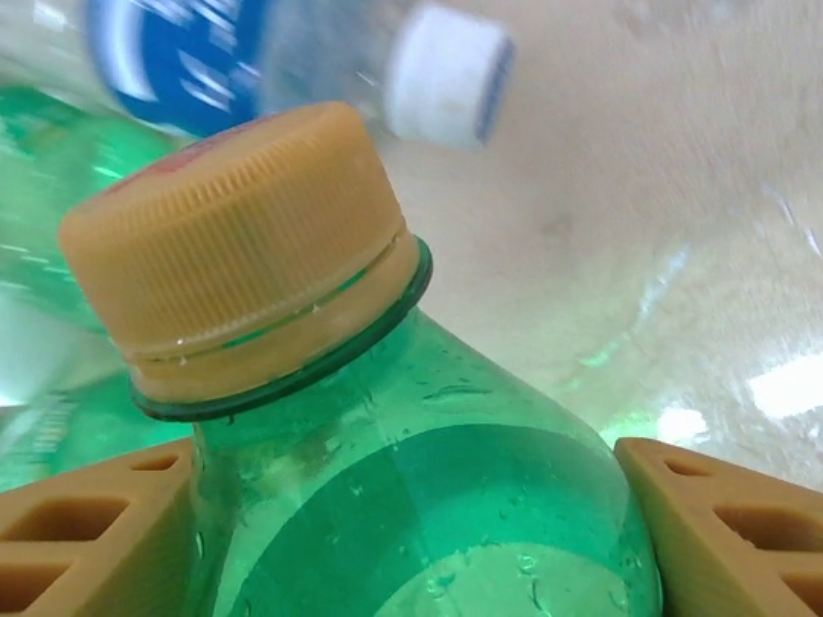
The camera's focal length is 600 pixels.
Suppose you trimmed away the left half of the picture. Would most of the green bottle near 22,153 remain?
No
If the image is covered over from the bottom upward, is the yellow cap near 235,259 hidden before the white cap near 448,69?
Yes
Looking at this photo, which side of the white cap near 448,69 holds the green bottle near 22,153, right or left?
Left
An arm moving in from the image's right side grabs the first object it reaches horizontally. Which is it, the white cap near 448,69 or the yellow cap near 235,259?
The white cap
